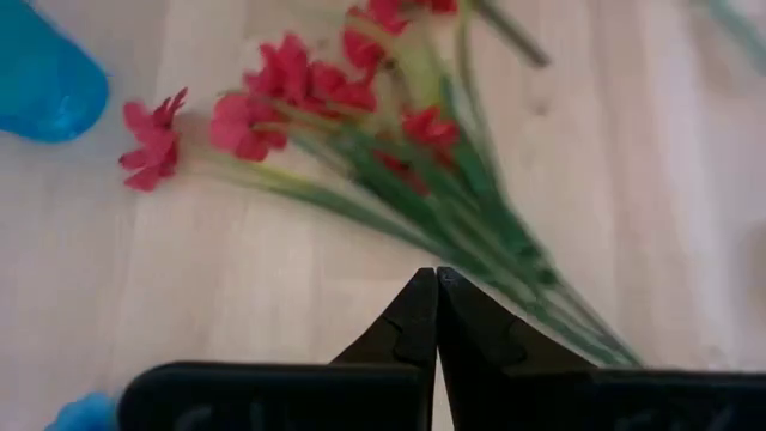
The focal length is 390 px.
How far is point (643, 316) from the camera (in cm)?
17.3
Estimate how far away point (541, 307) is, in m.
0.173
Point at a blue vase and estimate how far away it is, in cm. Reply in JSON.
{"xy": [54, 89], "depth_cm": 18.3}
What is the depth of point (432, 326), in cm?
7.2
